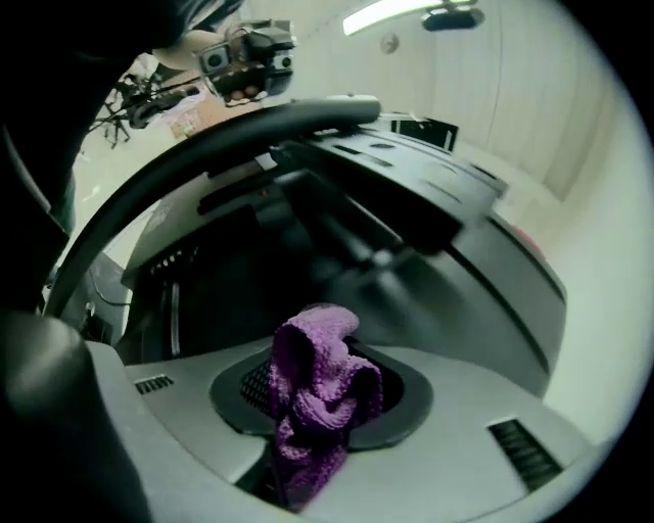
Prompt: From the camera, how far is the curved back panel @ (x=429, y=277) in centimetres? Answer in JSON.
Response: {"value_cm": 14.1}

Prompt: Identify whichever of point (x=375, y=250) and point (x=404, y=313) lies farther from the camera. Answer in JSON.
Response: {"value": "point (x=375, y=250)"}

Prompt: Compare the depth of point (x=238, y=142) and point (x=366, y=121); which is closer to the camera? Answer in JSON.
Response: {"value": "point (x=238, y=142)"}

Prompt: Can you tell if point (x=331, y=121) is closer to the camera than point (x=267, y=126)? Answer in JSON.
Response: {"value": false}

Prompt: Give the depth of point (x=342, y=232) relative to the camera. [centimetres] Answer in JSON.
Response: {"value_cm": 19.0}

